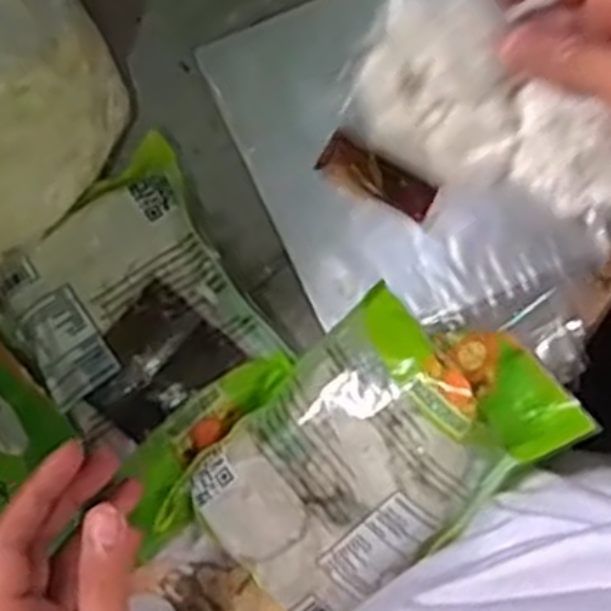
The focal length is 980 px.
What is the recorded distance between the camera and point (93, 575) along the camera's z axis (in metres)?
0.359

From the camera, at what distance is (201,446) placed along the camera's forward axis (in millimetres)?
519

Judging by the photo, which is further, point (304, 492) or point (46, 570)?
point (304, 492)

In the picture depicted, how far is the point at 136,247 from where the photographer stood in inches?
20.90

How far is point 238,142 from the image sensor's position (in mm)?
562

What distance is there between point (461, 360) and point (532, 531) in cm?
9.7

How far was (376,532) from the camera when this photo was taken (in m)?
0.486

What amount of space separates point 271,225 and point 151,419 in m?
0.128

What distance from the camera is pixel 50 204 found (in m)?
0.520

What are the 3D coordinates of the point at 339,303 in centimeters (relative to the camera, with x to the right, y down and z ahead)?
(1.8, -0.2, 54.7)

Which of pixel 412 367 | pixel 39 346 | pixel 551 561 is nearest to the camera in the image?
pixel 551 561

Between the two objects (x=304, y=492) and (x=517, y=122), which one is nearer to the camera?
(x=517, y=122)

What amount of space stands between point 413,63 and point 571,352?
0.698ft

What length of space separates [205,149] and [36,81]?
0.114 m

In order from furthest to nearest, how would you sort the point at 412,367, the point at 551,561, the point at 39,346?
the point at 39,346, the point at 412,367, the point at 551,561

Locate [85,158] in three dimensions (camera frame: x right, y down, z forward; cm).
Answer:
(-11.9, -8.0, 52.2)

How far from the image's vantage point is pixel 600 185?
0.410 metres

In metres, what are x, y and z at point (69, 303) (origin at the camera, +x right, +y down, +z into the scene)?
(-0.126, -0.002, 0.521)

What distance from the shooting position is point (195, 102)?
1.902ft

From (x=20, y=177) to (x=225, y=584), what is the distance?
0.241m

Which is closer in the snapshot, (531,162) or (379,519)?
(531,162)

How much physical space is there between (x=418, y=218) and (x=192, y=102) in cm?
15.2

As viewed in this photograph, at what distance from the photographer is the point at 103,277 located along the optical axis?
20.71 inches
